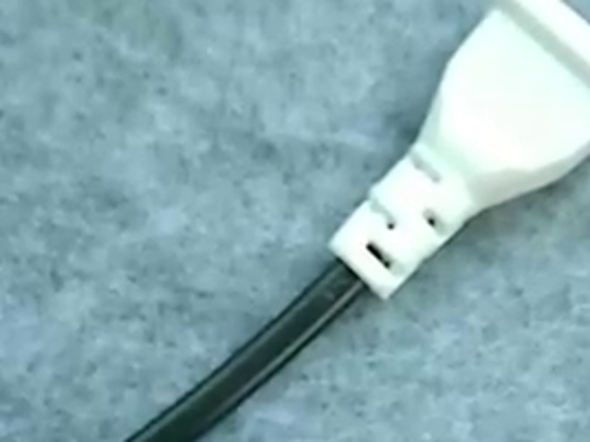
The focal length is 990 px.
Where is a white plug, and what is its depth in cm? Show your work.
Position in the image: (538, 93)
Edge pixels: (447, 68), (587, 155)
Size in the image = √((587 − 447)² + (155 − 68)²) = 165 px
True size ≈ 2.0 cm
Distance from the camera = focal length × true size / size in the image = 990 × 2.0 / 165 = 12.0 cm
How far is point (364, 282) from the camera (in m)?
0.125
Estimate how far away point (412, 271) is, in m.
0.129
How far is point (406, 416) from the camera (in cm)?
12.8
